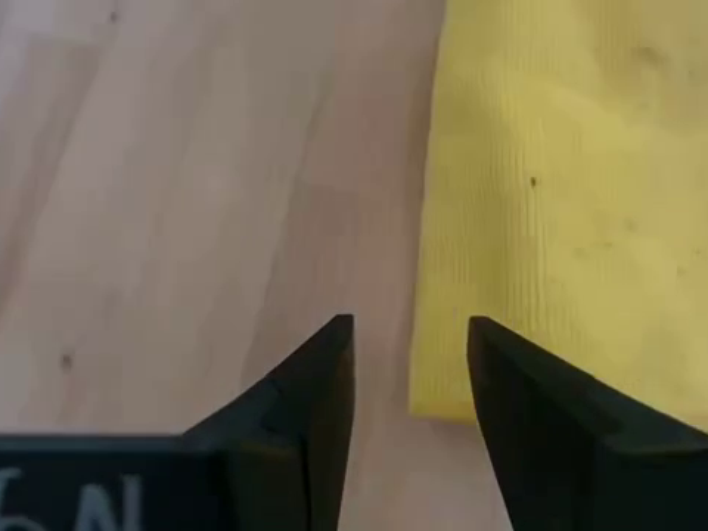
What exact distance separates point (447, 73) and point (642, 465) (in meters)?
0.150

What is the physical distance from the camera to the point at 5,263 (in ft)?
0.591

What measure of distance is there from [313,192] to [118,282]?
3.15 inches

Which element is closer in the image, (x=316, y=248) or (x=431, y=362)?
(x=431, y=362)

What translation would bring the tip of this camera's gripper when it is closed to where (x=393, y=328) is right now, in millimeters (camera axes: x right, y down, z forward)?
(2, 4, 68)

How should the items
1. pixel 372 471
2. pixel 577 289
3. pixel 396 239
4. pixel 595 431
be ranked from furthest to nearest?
pixel 396 239
pixel 372 471
pixel 577 289
pixel 595 431

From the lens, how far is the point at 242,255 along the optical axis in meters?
0.183

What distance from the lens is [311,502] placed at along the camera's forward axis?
0.248 ft

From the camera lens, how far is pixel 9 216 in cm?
18.5

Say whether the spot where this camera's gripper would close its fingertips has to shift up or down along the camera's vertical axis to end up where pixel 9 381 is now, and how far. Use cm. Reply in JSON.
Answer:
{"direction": "down", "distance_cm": 2.2}

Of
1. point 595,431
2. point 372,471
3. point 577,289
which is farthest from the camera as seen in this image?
point 372,471

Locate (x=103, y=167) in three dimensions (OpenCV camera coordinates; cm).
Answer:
(-9.9, -3.9, 19.0)

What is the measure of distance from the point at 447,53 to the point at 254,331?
121mm

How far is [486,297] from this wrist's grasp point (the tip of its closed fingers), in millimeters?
47

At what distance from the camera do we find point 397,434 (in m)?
0.168

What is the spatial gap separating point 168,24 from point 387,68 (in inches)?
3.78

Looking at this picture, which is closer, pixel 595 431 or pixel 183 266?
pixel 595 431

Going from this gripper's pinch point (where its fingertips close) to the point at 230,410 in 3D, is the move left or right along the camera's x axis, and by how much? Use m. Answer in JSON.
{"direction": "left", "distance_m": 0.029}

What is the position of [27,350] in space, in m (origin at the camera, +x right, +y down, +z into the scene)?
(-0.117, 0.030, 0.172)

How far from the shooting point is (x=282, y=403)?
0.224ft

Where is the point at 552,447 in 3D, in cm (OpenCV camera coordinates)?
(2.6, 2.4, 6.2)

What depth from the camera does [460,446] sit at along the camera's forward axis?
0.168 metres

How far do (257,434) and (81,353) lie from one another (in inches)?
5.56

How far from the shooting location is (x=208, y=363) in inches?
6.80

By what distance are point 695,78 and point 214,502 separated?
0.198 m

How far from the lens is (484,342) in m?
0.091
